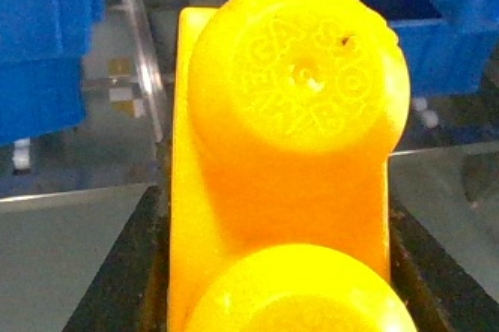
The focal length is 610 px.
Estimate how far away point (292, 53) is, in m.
0.068
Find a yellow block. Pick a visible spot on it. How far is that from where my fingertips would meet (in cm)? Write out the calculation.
Where the fingertips would meet: pixel (266, 213), depth ≈ 10.0 cm
Yellow block: pixel (293, 152), depth ≈ 6.9 cm
Forward = object depth − fingertip depth = 6.9 − 10.0 = -3.1 cm
Right of the fingertips ≈ 0.0 cm
Down from the fingertips ≈ -1.4 cm
Straight-line distance = √(forward² + right² + down²) = √((-3.1)² + 0.0² + (-1.4)²) = 3.4 cm
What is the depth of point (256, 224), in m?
0.077
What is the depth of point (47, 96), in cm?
88.6
